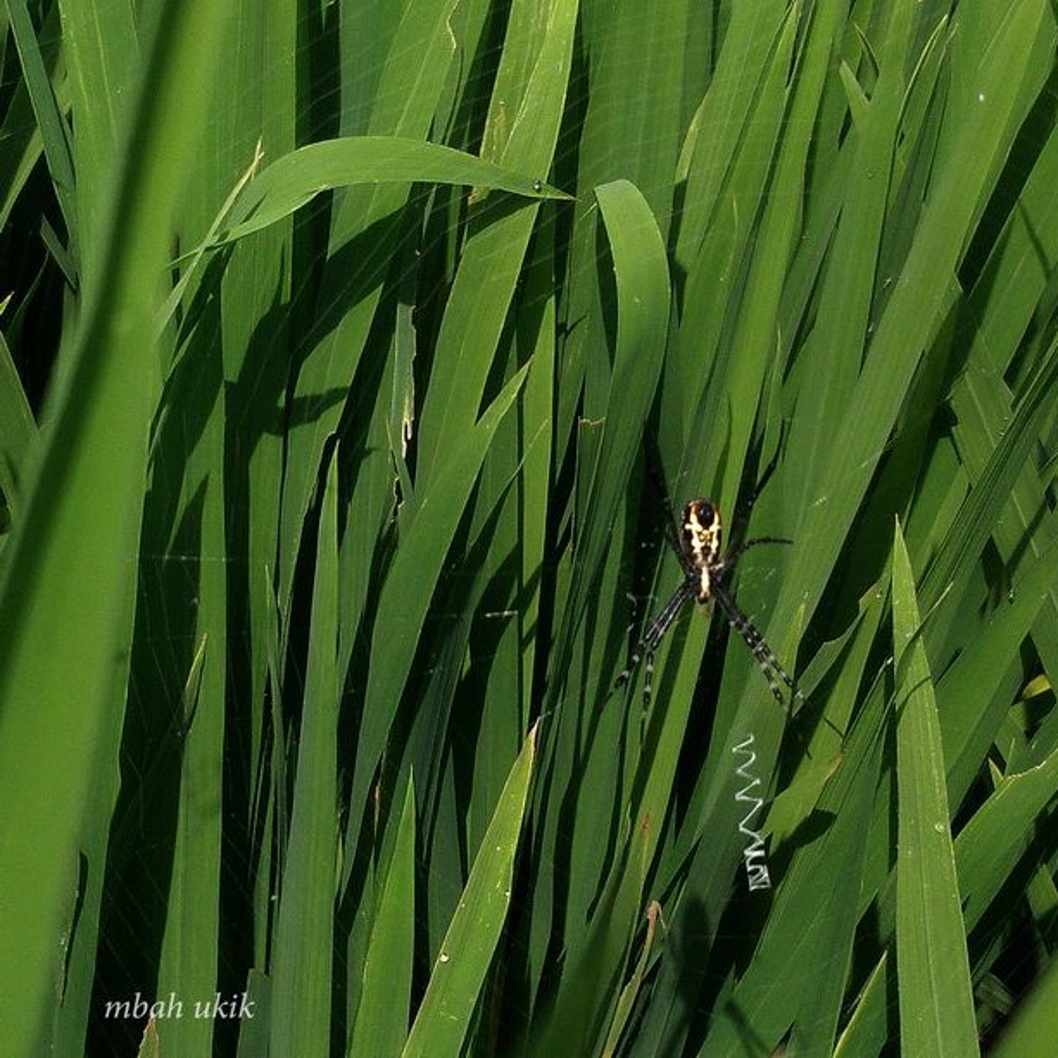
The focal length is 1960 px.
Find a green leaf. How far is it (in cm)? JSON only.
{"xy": [475, 925], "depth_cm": 28.4}
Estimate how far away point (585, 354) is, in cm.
35.2
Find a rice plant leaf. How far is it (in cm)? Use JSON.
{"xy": [924, 856], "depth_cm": 28.6}
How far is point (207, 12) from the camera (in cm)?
17.8
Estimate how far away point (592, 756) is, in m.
0.331
